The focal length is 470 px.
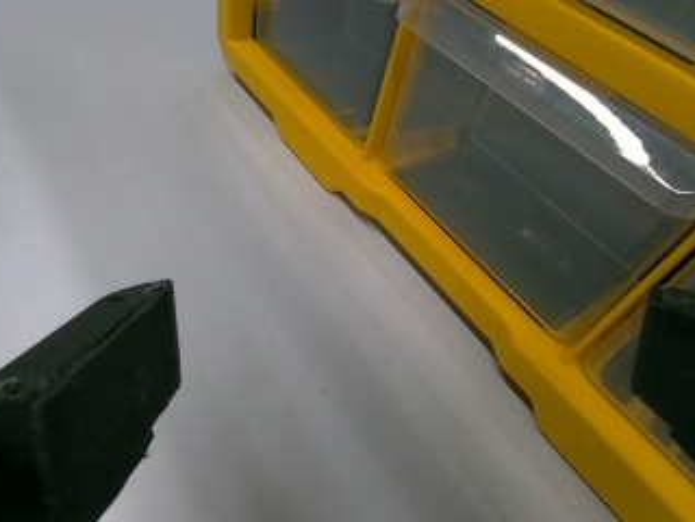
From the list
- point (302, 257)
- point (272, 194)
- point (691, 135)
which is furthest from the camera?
point (272, 194)

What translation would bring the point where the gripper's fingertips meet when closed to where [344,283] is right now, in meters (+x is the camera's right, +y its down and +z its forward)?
(-0.013, 0.003, 0.092)

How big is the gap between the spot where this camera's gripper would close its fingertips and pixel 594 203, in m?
0.076

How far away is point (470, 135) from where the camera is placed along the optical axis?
0.574ft

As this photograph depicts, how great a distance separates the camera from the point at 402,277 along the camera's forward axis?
213 mm

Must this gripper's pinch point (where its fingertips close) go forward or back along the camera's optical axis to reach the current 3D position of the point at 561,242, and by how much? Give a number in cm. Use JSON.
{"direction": "forward", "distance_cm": 4.5}

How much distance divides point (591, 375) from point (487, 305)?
43 mm

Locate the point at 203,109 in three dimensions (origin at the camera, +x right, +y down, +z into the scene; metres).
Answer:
(-0.082, -0.086, 0.269)

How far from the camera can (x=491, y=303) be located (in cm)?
18.0

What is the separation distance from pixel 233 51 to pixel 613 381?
25.5 centimetres

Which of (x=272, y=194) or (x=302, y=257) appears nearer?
(x=302, y=257)

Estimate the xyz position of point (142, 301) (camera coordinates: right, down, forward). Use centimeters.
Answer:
(-3.5, 0.7, 8.1)

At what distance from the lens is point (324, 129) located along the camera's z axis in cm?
23.6

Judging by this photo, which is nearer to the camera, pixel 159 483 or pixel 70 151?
pixel 159 483

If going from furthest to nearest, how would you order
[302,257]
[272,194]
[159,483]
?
1. [272,194]
2. [302,257]
3. [159,483]

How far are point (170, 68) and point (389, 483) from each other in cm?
26.6

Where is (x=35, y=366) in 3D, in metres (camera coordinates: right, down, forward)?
(-0.040, 0.014, 0.062)

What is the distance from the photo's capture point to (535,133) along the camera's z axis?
0.151 metres

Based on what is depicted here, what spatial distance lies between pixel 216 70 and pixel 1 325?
19.9 centimetres

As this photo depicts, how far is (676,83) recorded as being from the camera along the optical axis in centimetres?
11.0

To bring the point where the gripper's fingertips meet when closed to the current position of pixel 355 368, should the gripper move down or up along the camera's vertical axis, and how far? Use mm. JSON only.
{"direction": "down", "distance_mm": 34}

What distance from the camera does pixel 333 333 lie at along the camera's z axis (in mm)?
187

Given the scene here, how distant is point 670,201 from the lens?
0.114 meters

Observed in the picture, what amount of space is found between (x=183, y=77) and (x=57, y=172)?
0.105 metres

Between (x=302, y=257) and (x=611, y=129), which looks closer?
(x=611, y=129)

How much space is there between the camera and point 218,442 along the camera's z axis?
0.499 ft
